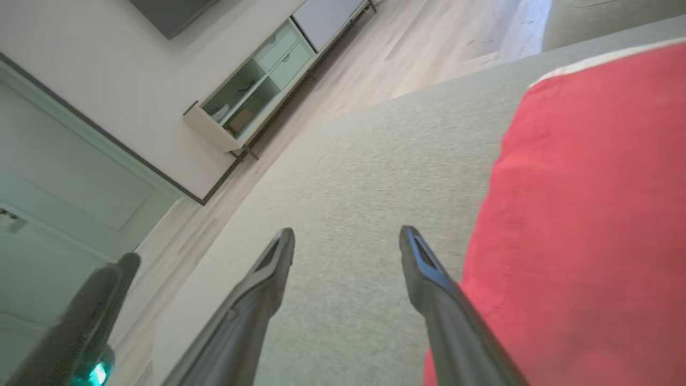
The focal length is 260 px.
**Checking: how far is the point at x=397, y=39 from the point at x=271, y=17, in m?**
1.17 m

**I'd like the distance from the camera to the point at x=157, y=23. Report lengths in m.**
1.62 m

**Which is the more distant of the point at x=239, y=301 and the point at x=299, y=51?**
the point at x=299, y=51

